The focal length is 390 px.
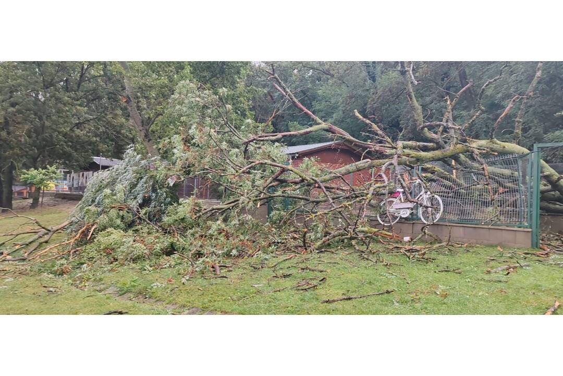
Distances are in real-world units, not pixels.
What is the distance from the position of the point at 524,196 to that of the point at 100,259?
6.18 meters

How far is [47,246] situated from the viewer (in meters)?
6.35

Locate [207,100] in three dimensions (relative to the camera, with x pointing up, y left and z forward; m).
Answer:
(2.14, 1.81, 9.46)

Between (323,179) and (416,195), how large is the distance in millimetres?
1754

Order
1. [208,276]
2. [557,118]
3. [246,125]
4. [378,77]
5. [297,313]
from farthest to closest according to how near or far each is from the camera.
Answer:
[378,77], [557,118], [246,125], [208,276], [297,313]

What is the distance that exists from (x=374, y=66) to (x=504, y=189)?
16.9 m

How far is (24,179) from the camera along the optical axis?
11094mm

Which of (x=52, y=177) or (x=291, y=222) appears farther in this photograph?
(x=52, y=177)

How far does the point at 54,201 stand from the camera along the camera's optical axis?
40.3ft

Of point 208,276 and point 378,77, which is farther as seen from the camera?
point 378,77

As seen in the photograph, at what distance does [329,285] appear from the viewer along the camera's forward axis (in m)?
4.02

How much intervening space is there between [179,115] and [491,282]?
9.46 meters

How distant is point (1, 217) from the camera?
8.45 meters

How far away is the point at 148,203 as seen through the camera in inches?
281

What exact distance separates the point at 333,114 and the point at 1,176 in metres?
15.3

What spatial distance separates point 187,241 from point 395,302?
3382 mm

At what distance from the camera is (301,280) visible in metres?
4.25

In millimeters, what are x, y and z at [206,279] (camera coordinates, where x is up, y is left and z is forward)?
(-1034, 851, 4395)

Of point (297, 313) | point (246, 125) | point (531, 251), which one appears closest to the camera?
point (297, 313)

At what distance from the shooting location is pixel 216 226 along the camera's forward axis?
5.96m

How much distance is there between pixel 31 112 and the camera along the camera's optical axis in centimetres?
1098

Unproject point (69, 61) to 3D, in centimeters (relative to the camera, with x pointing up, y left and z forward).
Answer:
(410, 692, 1266)

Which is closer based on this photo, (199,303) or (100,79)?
(199,303)
